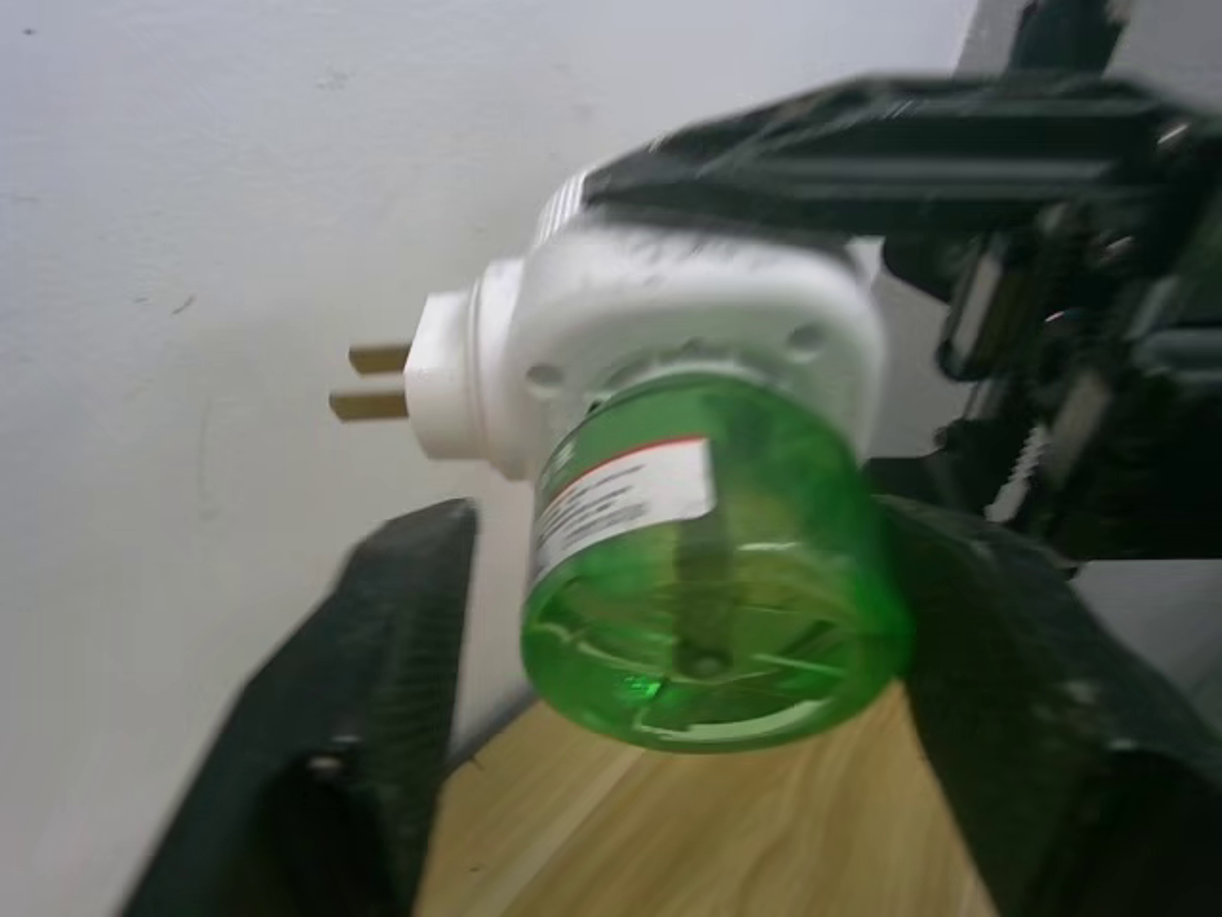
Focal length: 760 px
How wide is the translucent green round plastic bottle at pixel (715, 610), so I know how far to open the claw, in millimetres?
Best guess: 37 millimetres.
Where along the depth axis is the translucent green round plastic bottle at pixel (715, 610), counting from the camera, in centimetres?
I'd estimate 7.7 centimetres.
